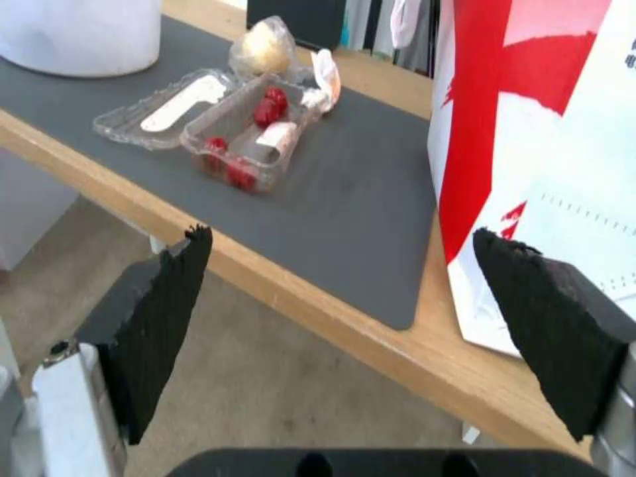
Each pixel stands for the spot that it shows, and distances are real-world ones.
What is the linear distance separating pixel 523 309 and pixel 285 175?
0.945ft

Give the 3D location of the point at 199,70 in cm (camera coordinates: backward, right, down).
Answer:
(-49.0, -18.4, -18.6)

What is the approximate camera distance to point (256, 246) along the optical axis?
279 millimetres

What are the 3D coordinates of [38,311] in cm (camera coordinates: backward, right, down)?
(-102.6, -91.0, 19.2)

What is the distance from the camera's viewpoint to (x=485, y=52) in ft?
0.707

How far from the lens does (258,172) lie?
0.297m

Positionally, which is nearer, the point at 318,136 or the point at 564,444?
the point at 564,444

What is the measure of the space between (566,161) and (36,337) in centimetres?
131.6

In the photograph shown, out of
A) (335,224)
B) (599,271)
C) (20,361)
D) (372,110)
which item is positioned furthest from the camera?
(20,361)

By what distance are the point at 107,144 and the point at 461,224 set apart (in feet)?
1.131

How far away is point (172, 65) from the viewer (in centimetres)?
49.0

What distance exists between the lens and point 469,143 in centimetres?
23.5

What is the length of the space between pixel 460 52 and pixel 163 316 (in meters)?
0.249

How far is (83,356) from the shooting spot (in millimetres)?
65

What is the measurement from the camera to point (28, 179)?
1.110m

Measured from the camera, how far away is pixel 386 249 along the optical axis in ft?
1.028

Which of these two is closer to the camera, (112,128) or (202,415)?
(112,128)
